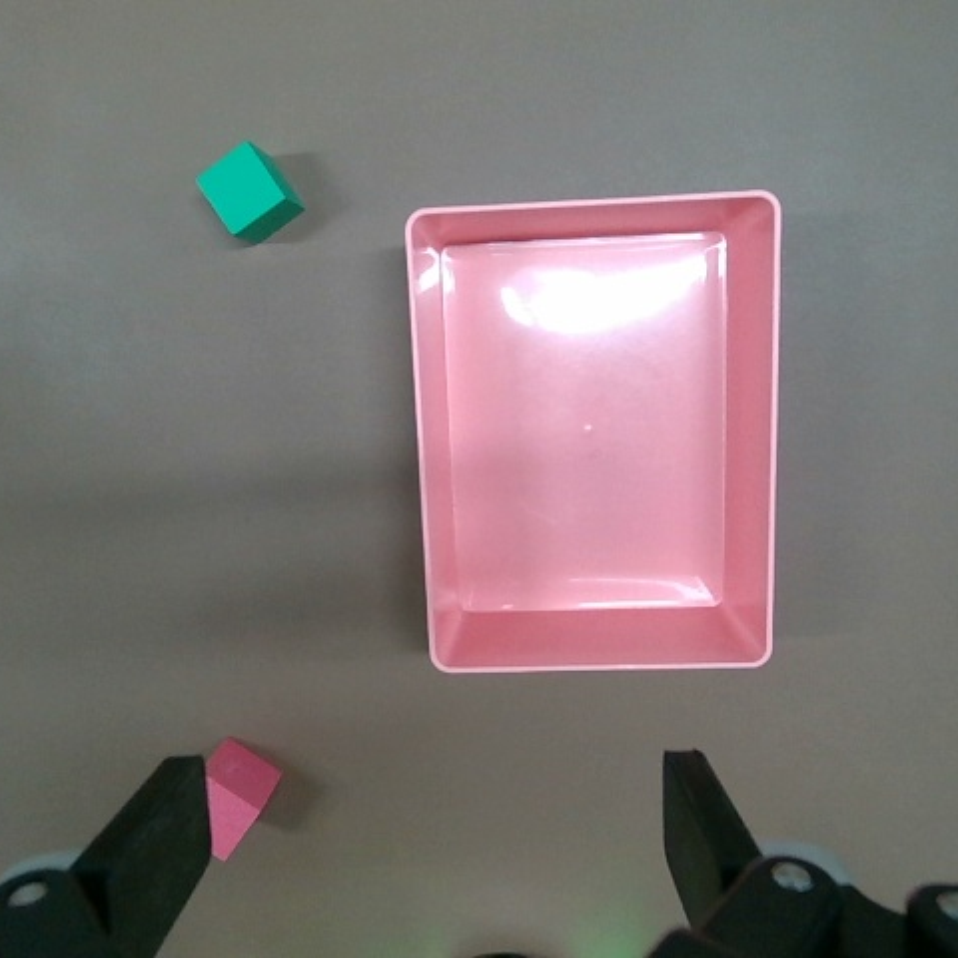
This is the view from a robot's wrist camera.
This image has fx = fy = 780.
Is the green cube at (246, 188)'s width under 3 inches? yes
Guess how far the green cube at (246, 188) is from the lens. It's about 21.8 inches away.
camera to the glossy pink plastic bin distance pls About 23.7 inches from the camera.
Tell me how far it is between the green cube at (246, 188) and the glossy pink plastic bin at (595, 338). It's about 11.1 inches.
